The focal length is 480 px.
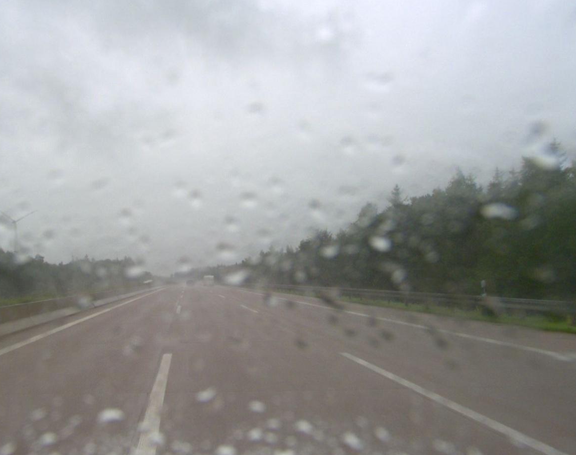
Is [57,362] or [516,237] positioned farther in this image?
[516,237]

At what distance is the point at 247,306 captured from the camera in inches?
974

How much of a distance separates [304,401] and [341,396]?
0.55m

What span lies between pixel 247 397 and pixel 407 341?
256 inches

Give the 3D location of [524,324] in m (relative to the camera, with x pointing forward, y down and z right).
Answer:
(15.72, 2.88, 6.63)

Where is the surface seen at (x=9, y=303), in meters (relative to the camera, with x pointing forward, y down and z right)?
(13.11, 2.22, -8.46)

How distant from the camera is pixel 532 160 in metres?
39.6

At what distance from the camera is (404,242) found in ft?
195

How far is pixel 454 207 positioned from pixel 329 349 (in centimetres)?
4689

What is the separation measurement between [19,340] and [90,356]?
3.11 metres

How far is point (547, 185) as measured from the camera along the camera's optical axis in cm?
3867

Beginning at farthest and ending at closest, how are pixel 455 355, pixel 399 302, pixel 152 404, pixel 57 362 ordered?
pixel 399 302 > pixel 455 355 > pixel 57 362 > pixel 152 404

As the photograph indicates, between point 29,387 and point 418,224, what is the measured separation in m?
57.1

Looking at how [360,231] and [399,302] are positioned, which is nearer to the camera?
[399,302]

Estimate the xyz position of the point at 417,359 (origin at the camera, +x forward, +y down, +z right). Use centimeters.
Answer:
(928, 239, 223)

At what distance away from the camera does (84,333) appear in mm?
12485

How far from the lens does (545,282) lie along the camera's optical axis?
38380 mm

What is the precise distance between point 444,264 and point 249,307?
3120 cm

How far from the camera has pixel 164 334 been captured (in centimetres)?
1273

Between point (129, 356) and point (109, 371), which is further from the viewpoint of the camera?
point (129, 356)

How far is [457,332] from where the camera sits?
44.6ft

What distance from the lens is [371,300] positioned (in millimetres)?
27456

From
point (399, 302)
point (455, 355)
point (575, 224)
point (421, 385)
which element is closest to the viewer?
point (421, 385)
